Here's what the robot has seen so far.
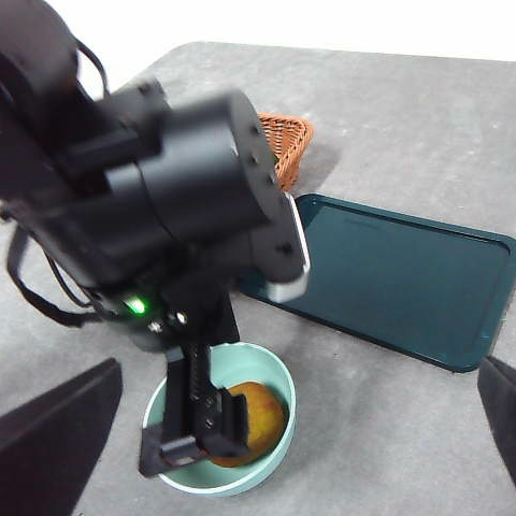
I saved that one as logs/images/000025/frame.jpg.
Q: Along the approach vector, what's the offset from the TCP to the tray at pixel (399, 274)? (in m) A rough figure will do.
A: 0.34 m
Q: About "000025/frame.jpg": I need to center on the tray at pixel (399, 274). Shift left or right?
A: Right
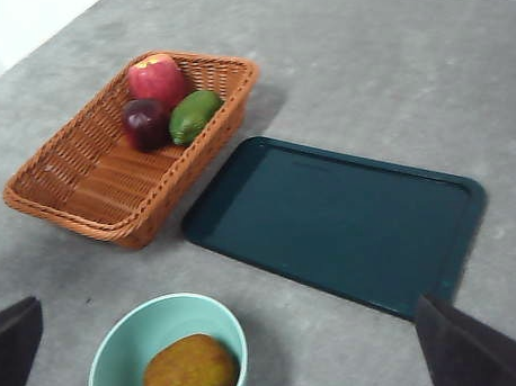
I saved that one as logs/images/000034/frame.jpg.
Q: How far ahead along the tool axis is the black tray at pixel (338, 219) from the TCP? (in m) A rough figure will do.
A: 0.34 m
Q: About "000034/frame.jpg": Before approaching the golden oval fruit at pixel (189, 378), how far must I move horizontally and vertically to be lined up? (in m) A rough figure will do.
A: 0.03 m left; 0.19 m down
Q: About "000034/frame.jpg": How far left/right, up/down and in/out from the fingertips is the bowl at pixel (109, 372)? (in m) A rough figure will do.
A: 0.09 m left; 0.20 m down; 0.22 m forward
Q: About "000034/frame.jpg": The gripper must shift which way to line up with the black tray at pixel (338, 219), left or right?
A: Right
